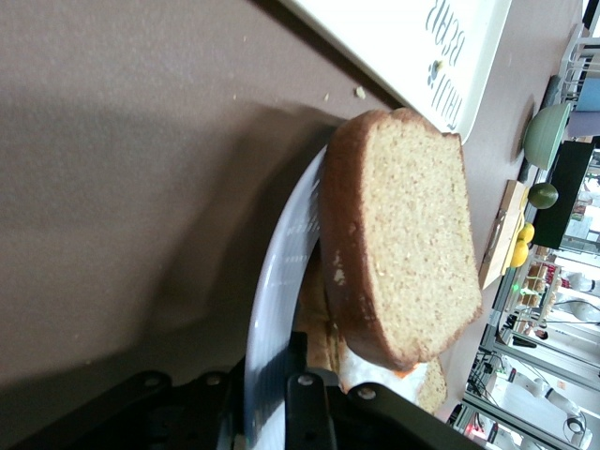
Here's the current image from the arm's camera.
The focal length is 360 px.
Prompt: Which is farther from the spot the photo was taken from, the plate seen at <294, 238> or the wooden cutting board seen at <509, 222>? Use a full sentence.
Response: In this photo, of the plate seen at <294, 238> and the wooden cutting board seen at <509, 222>, the more distant one is the wooden cutting board.

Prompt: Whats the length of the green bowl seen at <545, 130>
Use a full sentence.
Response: The overall length of the green bowl seen at <545, 130> works out to 11.7 centimeters.

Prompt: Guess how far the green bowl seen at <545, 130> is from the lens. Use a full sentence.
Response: Relative to the camera, the green bowl seen at <545, 130> sits at a depth of 69.9 centimeters.

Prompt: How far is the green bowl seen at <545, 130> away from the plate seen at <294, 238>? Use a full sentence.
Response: Taking depth into account, the green bowl seen at <545, 130> and the plate seen at <294, 238> are 76.2 centimeters apart.

